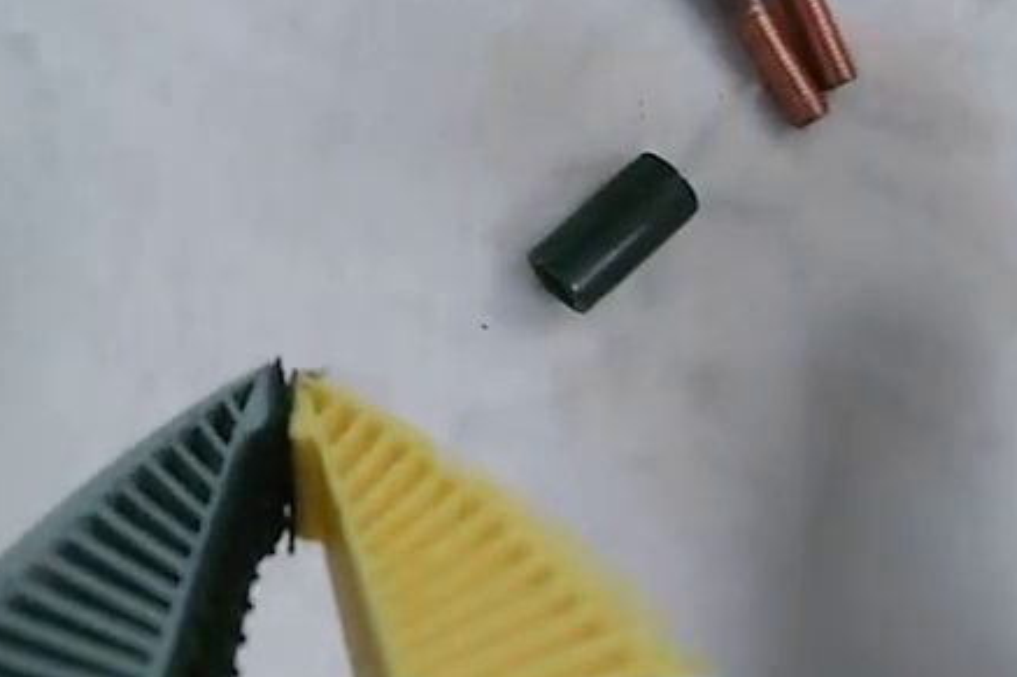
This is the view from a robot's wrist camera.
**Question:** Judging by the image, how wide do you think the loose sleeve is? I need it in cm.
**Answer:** 1.7 cm.

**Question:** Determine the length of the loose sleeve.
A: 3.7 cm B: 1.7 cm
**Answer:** A: 3.7 cm

